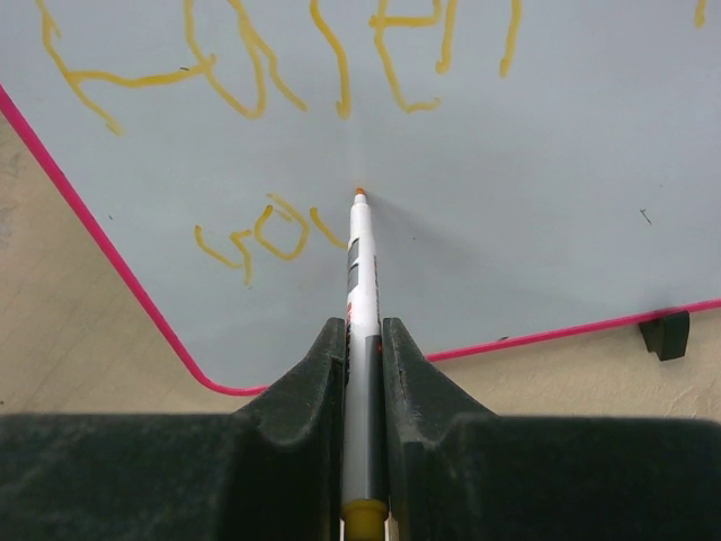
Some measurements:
Query: Depth to the spot at pixel [444, 286], please.
Result: Around 24cm.
Query: Distance from camera: which is greater, the board seen at [582, 147] or the white marker seen at [362, 271]?
Result: The board.
Query: Could you estimate how much farther the spot at pixel [184, 25] is from the camera than the spot at pixel [330, 521]?
Result: Around 8cm.
Query: Which sits closer to the camera, the spot at pixel [227, 54] or the spot at pixel [615, 167], in this frame?
Result: The spot at pixel [227, 54].
Query: If you stretched a string from the white marker seen at [362, 271] straight to the board seen at [582, 147], how long would it be?
Result: Around 11cm.
Query: Please report the distance between the lens and the spot at pixel [309, 96].
Result: Around 18cm.
Query: For this image, determine the depth of the spot at pixel [353, 258].
Result: Around 16cm.
